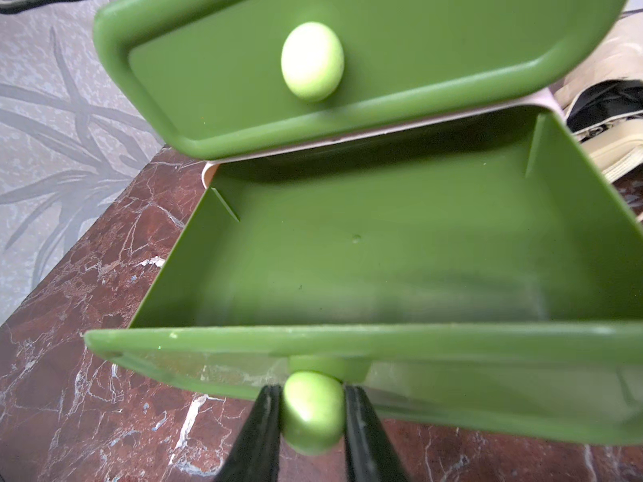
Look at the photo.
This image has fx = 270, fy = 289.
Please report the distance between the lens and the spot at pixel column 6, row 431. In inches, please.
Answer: Depth: 10.8 in.
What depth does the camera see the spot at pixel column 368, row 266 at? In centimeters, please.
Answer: Somewhere near 14.4 cm.
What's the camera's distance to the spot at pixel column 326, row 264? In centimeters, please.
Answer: About 15.3 cm.
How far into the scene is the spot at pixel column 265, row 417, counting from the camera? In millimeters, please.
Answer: About 71 mm from the camera.
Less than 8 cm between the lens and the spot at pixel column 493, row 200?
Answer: No.
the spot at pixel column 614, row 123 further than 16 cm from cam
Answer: Yes.
